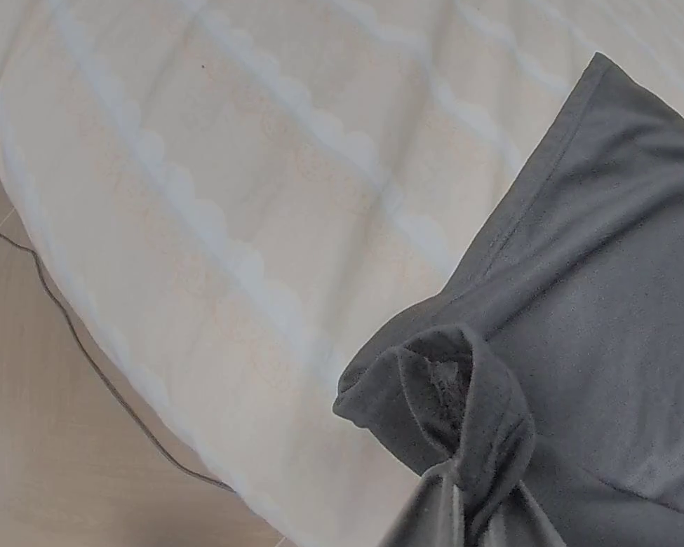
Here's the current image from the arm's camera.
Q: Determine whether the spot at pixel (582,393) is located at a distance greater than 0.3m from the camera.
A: no
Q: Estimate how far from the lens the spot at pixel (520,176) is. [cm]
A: 18.1cm
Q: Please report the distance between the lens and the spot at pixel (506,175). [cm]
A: 18.6cm
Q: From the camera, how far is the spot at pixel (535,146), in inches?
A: 7.6in
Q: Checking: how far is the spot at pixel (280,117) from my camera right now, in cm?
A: 19.3cm
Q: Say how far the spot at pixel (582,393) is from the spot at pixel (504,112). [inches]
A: 6.8in
